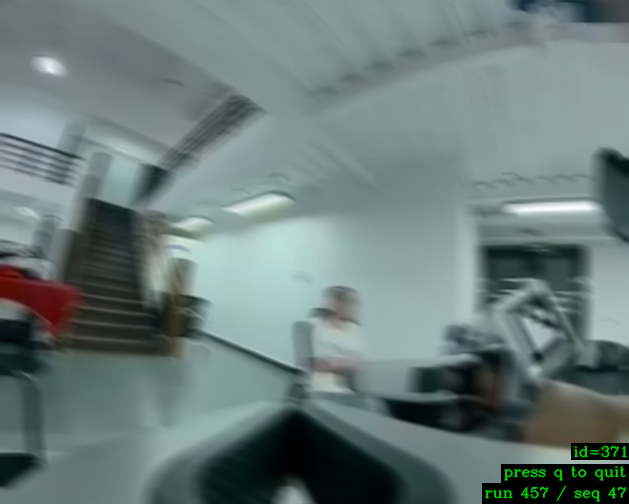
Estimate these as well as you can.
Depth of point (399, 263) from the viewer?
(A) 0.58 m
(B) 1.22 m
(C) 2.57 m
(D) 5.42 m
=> C
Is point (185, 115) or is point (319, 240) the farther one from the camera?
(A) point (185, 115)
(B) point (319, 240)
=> A
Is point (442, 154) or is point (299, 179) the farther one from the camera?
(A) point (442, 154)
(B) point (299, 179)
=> B
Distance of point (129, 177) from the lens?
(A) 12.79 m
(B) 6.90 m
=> B
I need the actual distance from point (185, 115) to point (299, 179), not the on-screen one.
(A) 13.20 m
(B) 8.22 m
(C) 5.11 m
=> C
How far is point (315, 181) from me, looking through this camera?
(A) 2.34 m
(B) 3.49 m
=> B
